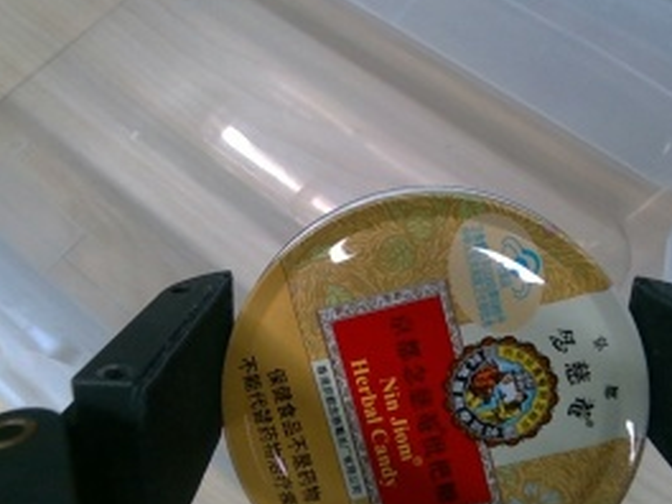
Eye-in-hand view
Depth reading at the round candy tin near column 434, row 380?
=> ~7.4 cm
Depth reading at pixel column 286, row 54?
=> ~30.5 cm
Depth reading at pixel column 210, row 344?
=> ~8.0 cm
